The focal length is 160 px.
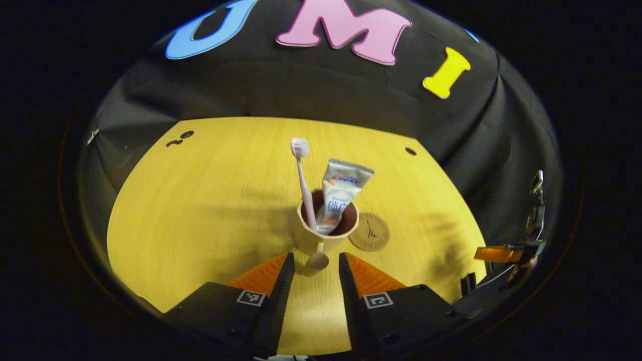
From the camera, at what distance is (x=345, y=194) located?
0.18 metres

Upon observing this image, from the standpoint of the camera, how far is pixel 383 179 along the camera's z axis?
1.313 feet

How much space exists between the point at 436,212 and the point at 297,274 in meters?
0.39

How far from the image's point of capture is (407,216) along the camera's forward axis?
1.079 ft

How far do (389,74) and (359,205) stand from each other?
451mm

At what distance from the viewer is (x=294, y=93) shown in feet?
1.37

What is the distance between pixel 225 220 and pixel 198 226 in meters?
0.06

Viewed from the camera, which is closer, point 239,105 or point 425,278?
point 425,278

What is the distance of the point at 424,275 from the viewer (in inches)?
8.92

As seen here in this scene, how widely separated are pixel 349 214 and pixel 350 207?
11 millimetres

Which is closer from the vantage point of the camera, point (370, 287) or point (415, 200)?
point (370, 287)

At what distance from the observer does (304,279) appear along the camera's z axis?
0.21 metres

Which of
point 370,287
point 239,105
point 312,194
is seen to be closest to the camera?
point 370,287

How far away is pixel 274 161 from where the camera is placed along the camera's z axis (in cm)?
37.2

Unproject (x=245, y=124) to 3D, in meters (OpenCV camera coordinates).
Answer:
(-0.254, -0.233, 0.467)

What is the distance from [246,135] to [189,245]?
0.37 m

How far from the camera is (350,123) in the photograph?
0.54 metres

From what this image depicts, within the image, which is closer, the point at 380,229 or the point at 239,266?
the point at 239,266

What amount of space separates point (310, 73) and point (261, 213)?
0.43 metres

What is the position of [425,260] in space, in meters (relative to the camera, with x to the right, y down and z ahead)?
(0.225, 0.185, 0.252)

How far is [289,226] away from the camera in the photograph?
0.27 metres

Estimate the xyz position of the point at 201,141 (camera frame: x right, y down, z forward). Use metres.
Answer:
(-0.358, -0.148, 0.375)

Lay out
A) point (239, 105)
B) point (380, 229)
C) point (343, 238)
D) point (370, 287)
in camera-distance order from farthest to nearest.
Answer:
point (239, 105) > point (380, 229) > point (343, 238) > point (370, 287)
